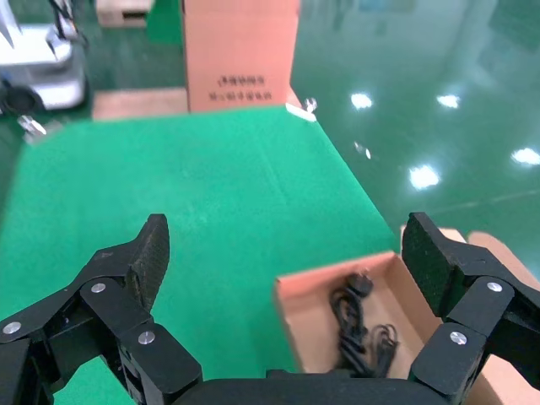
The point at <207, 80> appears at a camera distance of 54.9 in.
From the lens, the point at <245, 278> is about 20.4 in away.
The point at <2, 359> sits 3.0 in from the camera.
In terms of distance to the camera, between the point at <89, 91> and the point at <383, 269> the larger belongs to the point at <89, 91>.
